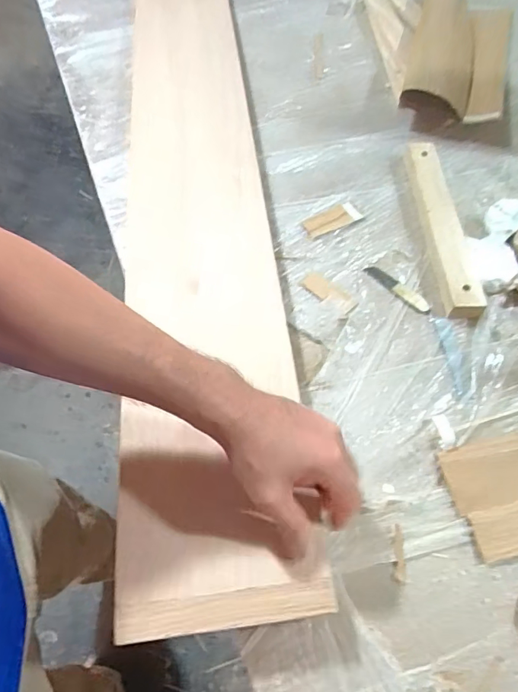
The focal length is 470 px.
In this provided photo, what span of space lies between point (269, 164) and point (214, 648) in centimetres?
102.9

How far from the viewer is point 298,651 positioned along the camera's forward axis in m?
0.387

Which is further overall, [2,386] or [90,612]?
[2,386]

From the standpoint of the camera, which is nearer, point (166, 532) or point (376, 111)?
point (166, 532)

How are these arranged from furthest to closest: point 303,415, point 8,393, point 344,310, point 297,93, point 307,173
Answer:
point 8,393, point 297,93, point 307,173, point 344,310, point 303,415

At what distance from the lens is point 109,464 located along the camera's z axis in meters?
1.285

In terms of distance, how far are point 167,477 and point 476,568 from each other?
28.9cm

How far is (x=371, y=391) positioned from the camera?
50.2 cm

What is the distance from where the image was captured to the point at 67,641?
1.048 meters

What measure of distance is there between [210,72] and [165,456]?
2.858 ft

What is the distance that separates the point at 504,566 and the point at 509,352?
224 mm

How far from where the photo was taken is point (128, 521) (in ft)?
1.359

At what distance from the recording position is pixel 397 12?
980 mm

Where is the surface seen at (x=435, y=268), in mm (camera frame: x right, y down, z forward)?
(216, -95, 569)

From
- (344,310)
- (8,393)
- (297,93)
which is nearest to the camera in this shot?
(344,310)

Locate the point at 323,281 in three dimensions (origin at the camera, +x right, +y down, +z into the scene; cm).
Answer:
(8.0, -8.0, 57.4)

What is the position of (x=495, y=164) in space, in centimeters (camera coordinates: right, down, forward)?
(34.0, -26.1, 66.9)

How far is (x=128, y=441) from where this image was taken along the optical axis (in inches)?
17.58

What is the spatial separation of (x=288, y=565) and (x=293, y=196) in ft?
1.547

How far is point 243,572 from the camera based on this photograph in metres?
0.381

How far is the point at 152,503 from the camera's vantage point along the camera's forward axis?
419mm

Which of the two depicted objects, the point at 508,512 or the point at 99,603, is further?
the point at 99,603

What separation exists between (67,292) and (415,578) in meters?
0.377
